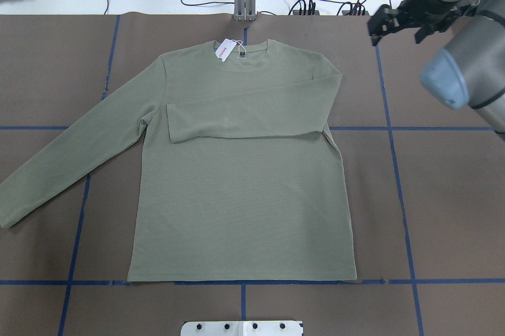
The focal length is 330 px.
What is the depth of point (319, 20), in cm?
103.7
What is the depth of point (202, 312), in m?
0.733
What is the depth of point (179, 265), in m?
0.765
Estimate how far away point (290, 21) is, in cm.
103.1
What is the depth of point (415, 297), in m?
0.751
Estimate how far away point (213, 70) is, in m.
0.966
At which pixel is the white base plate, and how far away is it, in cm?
(214, 328), 70.9 cm
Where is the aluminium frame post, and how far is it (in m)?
(245, 10), 0.990 m
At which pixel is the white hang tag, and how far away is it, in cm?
(226, 47), 98.4 cm
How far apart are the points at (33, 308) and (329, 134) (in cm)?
82.3
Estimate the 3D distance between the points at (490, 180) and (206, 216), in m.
0.741
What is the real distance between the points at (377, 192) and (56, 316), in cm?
80.9
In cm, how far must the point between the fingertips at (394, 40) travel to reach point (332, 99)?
26.7
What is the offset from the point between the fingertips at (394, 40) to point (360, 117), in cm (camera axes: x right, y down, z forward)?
1.0, 12.2, 24.3
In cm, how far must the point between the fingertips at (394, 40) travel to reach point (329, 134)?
28.8
